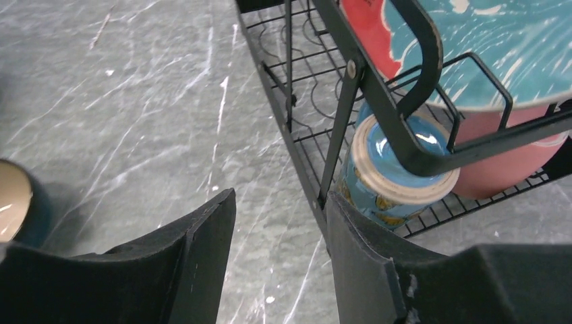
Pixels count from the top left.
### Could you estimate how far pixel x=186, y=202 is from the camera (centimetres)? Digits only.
35.0

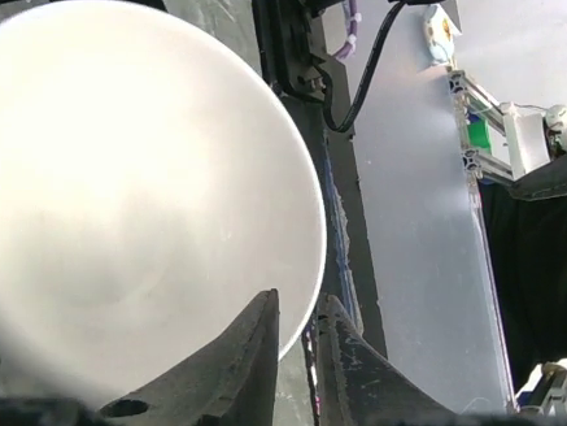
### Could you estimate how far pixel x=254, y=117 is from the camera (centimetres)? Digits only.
19.2

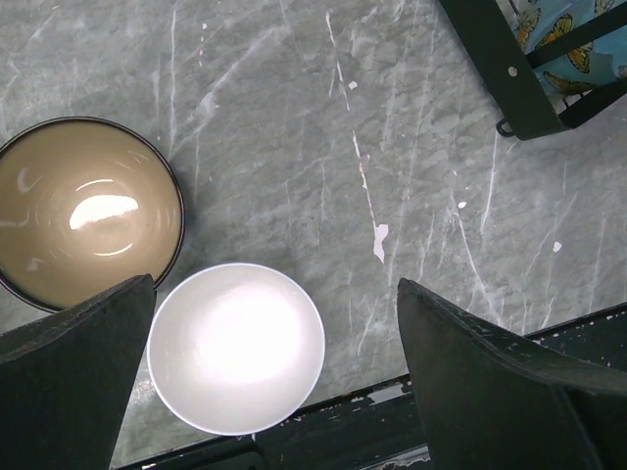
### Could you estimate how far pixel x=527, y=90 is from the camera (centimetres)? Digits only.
34.3

